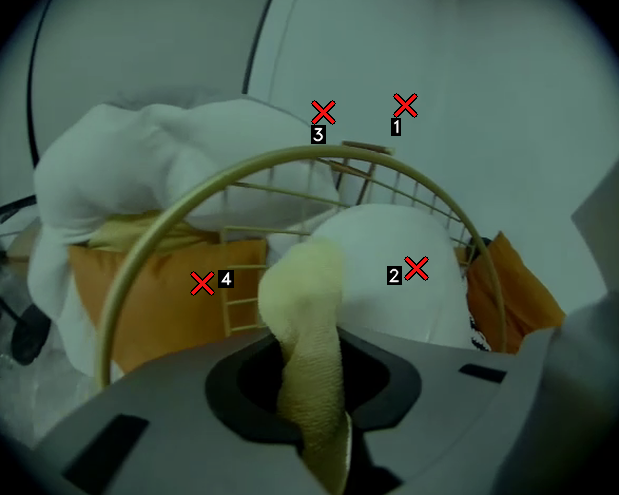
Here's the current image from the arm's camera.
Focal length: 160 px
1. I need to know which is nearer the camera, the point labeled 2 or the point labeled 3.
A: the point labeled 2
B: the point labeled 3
A: the point labeled 2
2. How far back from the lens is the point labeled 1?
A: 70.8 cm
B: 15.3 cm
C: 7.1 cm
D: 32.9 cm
A: 70.8 cm
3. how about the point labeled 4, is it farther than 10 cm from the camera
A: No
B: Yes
B: Yes
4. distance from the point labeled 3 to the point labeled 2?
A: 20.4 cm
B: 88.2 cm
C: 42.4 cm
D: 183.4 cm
B: 88.2 cm
